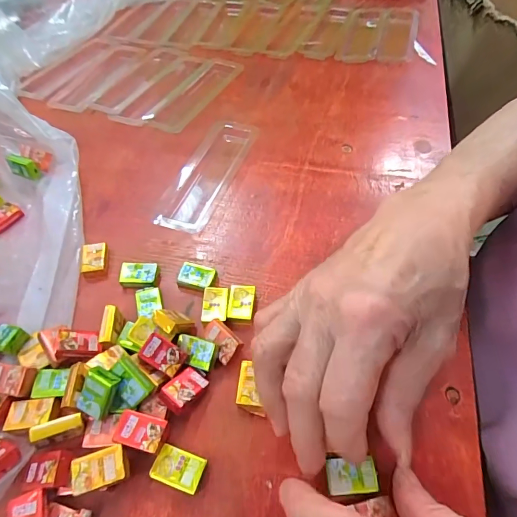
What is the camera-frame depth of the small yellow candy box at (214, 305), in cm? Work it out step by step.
Edge pixels: (209, 287), (209, 322)
True size parallel to the image plane ≈ 2.4 cm
Size in pixels = 322 - 287 = 35 px
Focal length ≈ 380 px
Depth = focal length × true size / size in pixels = 380 × 2.4 / 35 = 26.1 cm
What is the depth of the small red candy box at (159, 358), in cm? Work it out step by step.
Edge pixels: (144, 343), (180, 367)
True size parallel to the image plane ≈ 2.5 cm
Size in pixels = √((180 - 144)² + (367 - 343)²) = 43 px
Depth = focal length × true size / size in pixels = 380 × 2.5 / 43 = 22.1 cm
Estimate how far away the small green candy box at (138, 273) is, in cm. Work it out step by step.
Edge pixels: (119, 274), (158, 276)
True size parallel to the image plane ≈ 2.8 cm
Size in pixels = √((158 - 119)² + (276 - 274)²) = 39 px
Depth = focal length × true size / size in pixels = 380 × 2.8 / 39 = 27.3 cm
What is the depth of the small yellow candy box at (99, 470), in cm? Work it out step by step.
Edge pixels: (70, 482), (127, 461)
True size parallel to the image plane ≈ 3.1 cm
Size in pixels = √((127 - 70)² + (482 - 461)²) = 61 px
Depth = focal length × true size / size in pixels = 380 × 3.1 / 61 = 19.3 cm
